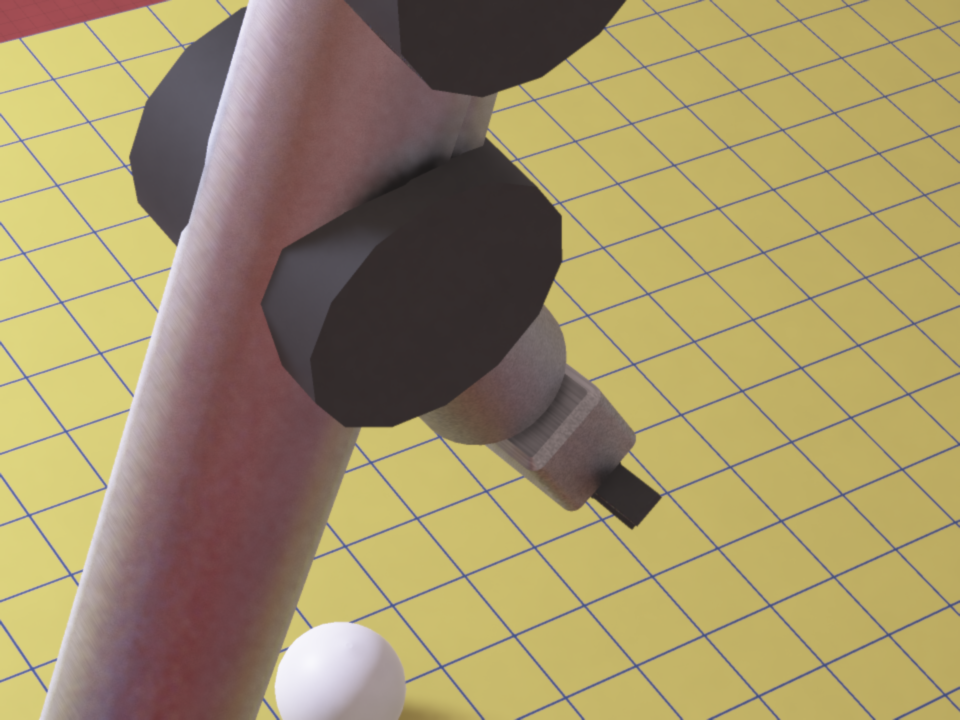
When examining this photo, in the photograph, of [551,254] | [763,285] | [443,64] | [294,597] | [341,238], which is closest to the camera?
[443,64]

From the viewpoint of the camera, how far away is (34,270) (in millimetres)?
1678

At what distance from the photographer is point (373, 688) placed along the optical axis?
4.559 feet

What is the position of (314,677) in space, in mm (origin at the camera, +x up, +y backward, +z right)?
(-171, -1388, -89)

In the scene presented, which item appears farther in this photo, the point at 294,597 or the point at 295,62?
the point at 294,597

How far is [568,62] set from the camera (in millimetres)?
1941

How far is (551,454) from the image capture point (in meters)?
1.007

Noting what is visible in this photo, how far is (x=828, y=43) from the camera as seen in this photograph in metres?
2.015

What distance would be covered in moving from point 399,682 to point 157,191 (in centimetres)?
56.2

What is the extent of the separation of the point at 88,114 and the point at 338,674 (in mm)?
574

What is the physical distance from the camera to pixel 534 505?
1.597 meters

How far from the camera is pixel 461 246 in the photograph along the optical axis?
860mm

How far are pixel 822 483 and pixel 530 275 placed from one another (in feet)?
2.591

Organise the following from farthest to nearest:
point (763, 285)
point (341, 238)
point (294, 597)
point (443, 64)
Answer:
point (763, 285) > point (294, 597) > point (341, 238) > point (443, 64)

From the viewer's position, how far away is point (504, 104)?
1890 mm

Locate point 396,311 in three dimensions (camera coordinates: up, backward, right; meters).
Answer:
(0.016, -0.862, -0.028)

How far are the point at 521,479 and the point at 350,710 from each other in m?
0.270

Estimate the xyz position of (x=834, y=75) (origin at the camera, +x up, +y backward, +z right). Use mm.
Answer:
(219, -1985, 273)

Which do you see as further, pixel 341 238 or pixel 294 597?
pixel 294 597

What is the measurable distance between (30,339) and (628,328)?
398 mm

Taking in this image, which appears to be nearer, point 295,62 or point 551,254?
point 295,62

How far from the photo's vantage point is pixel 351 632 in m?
1.405

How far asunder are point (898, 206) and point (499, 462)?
0.429 meters
